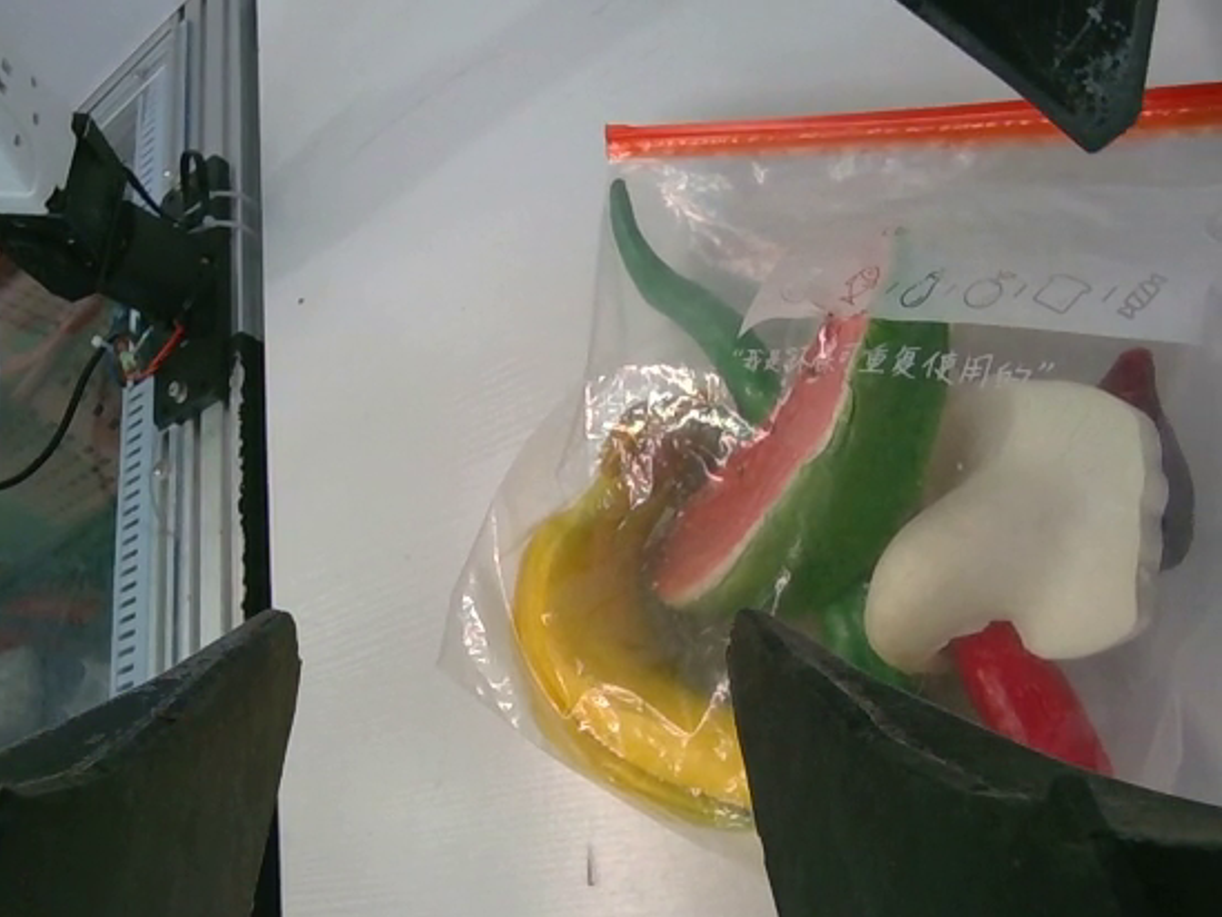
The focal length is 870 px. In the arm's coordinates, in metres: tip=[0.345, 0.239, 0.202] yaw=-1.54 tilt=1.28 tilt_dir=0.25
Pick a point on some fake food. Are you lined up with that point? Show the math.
Fake food: at (782, 497)
Where the gripper would land if lowered straight down: (838, 716)
Error right in the image: about 0.013 m (measured parallel to the ground, though from here the point appears left of the landing spot)
Error up in the image: about 0.055 m
Image right, in the arm's axes = (cos(yaw), sin(yaw)) = (cos(-1.54), sin(-1.54)) = (0.031, -1.000)
Image up, in the arm's axes = (-sin(yaw), cos(yaw)) = (1.000, 0.031)
Move = error right * image right + error up * image up = 0.013 * (0.031, -1.000) + 0.055 * (1.000, 0.031) = (0.055, -0.011) m
Goal = tip + move = (0.345, 0.239) + (0.055, -0.011) = (0.400, 0.228) m
Length of the move = sqrt(0.055^2 + (-0.011)^2) = 0.056 m
Lined up (within 0.02 m)? 0.056 >= 0.02, so no
